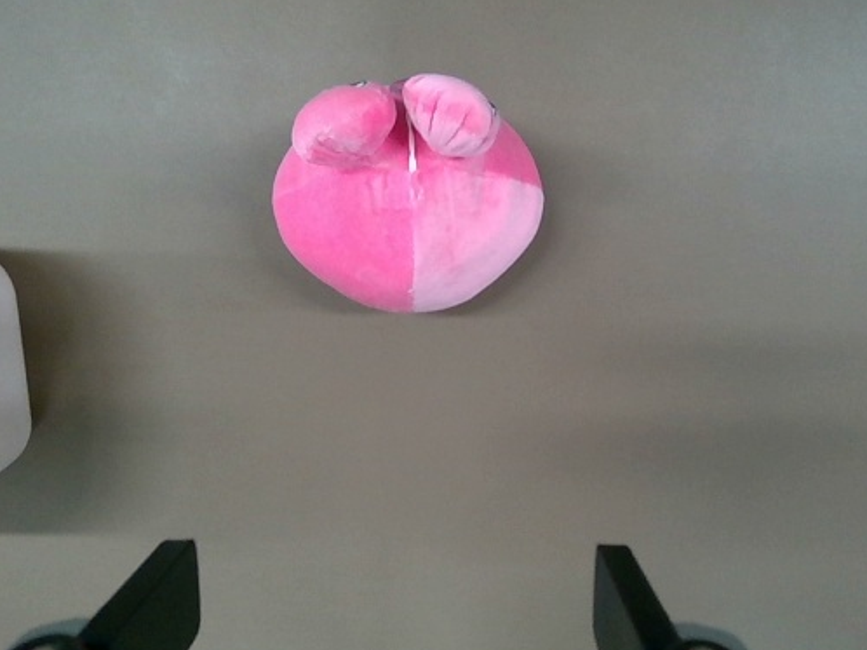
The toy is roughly 18 centimeters across.
